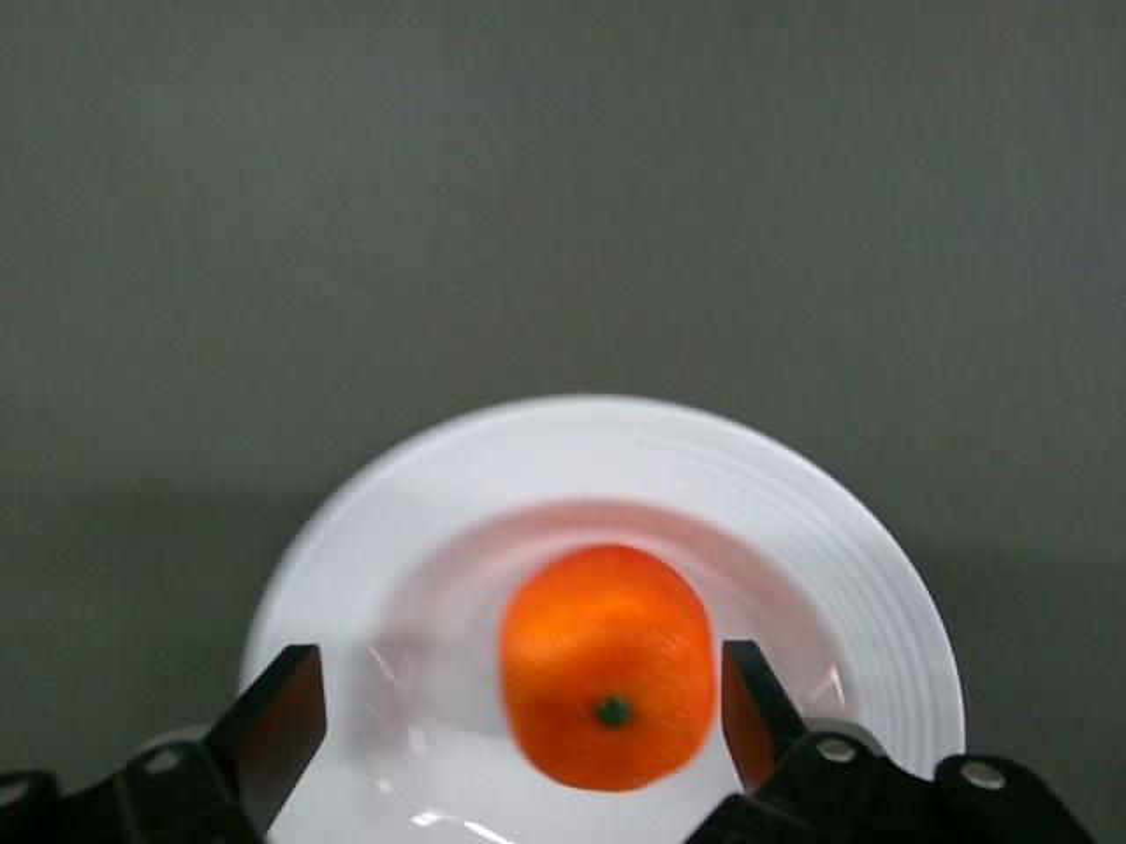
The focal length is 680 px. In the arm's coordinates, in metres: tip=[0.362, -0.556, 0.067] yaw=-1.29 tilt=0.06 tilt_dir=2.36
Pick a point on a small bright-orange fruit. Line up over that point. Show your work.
Small bright-orange fruit: at (607, 665)
Going straight down, the gripper lands at: (533, 654)
Error right in the picture ≈ 0.020 m
Error up in the picture ≈ 0.000 m
Picture right, in the arm's axes = (cos(yaw), sin(yaw)) = (cos(-1.29), sin(-1.29)) = (0.277, -0.961)
Picture up, in the arm's axes = (-sin(yaw), cos(yaw)) = (0.961, 0.277)
Move = error right × picture right + error up × picture up = 0.020 × (0.277, -0.961) + 0.000 × (0.961, 0.277) = (0.006, -0.019) m
New position = tip + move = (0.362, -0.556) + (0.006, -0.019) = (0.368, -0.575) m
Length of the move = √(0.006² + (-0.019)²) = 0.01992 m
Lined up before moving (within 0.02 m)? 0.01992 < 0.02, so yes
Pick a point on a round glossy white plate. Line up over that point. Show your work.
Round glossy white plate: at (845, 545)
Going straight down, the gripper lands at: (533, 654)
Error right in the picture ≈ 0.090 m
Error up in the picture ≈ 0.022 m
Picture right, in the arm's axes = (cos(yaw), sin(yaw)) = (cos(-1.29), sin(-1.29)) = (0.277, -0.961)
Picture up, in the arm's axes = (-sin(yaw), cos(yaw)) = (0.961, 0.277)
Move = error right × picture right + error up × picture up = 0.090 × (0.277, -0.961) + 0.022 × (0.961, 0.277) = (0.046, -0.080) m
New position = tip + move = (0.362, -0.556) + (0.046, -0.080) = (0.408, -0.636) m
Length of the move = √(0.046² + (-0.080)²) = 0.092 m
Lined up before moving (within 0.02 m)? 0.092 ≥ 0.02, so no
